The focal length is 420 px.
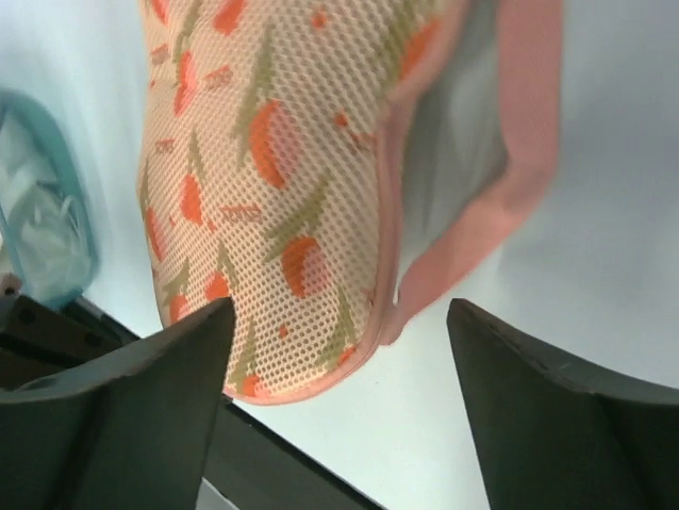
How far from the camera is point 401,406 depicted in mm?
239

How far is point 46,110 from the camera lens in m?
0.39

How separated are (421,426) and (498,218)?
0.13m

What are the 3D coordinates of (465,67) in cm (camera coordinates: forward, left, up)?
(15.8, -4.8, 7.2)

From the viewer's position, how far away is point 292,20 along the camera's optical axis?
146mm

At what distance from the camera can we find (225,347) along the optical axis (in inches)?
5.50

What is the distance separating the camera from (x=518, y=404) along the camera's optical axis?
9.2cm

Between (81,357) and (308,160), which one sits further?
(81,357)

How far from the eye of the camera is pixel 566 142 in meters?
0.15

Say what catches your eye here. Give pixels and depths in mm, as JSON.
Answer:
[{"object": "white garment", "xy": [39, 218], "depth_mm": 424}]

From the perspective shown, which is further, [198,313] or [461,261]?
[461,261]

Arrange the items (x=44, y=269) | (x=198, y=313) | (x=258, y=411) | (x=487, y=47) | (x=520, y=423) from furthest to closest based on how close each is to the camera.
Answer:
(x=44, y=269), (x=258, y=411), (x=487, y=47), (x=198, y=313), (x=520, y=423)

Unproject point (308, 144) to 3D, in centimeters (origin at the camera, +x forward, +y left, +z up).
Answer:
(15.1, 1.2, 4.1)

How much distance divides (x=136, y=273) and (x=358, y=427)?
0.836ft

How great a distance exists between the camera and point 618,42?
12.9cm

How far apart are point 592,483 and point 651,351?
113mm

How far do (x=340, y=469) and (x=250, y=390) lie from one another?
142 millimetres

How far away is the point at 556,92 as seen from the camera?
0.14 metres
